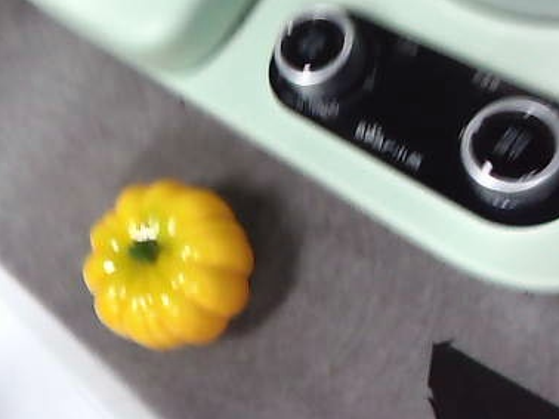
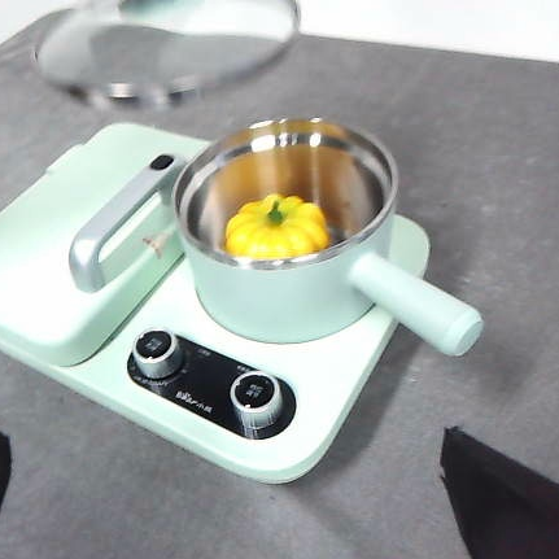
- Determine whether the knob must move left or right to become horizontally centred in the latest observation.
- right
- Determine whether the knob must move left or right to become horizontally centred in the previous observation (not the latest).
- left
